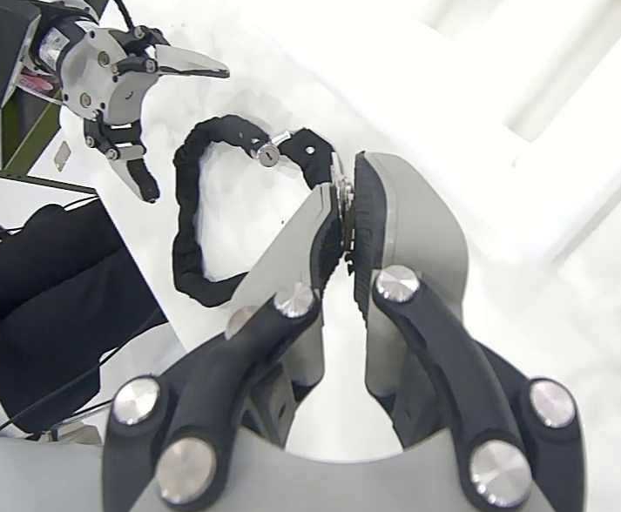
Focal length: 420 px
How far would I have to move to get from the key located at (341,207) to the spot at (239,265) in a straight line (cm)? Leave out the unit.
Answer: 30.1
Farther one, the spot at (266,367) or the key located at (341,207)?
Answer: key located at (341,207)
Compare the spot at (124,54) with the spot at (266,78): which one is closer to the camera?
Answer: spot at (124,54)
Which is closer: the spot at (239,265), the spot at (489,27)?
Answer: spot at (489,27)
